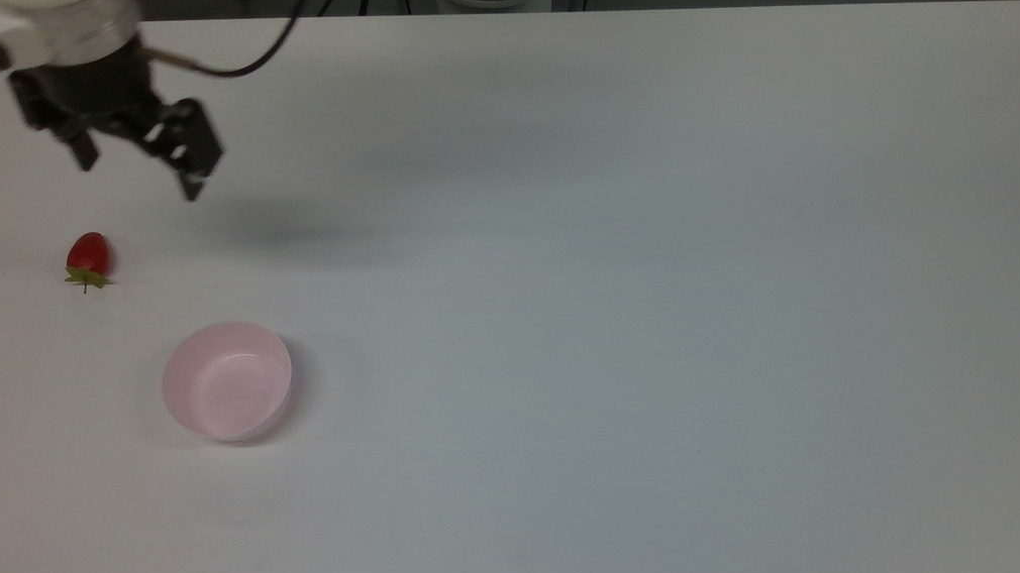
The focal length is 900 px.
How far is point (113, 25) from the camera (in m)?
0.577
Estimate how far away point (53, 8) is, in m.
0.539
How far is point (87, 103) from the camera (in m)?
0.618
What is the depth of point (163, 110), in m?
0.658
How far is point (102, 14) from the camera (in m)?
0.562
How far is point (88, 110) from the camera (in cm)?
62.4
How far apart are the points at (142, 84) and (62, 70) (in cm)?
5.6
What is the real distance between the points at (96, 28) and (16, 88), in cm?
14.4
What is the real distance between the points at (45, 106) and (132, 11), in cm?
16.7
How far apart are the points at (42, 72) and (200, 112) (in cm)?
10.4
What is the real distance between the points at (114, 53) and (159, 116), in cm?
6.6
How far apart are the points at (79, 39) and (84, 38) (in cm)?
0.3
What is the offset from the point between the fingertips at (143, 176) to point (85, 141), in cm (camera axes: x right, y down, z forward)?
-3.8, -2.4, -2.0
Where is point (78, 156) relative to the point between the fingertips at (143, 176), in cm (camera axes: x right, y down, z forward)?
-4.3, -1.1, -2.2
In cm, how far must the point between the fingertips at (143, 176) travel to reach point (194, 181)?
5.9
